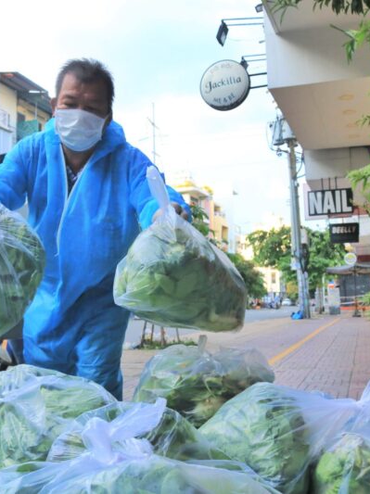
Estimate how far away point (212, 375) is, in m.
1.59
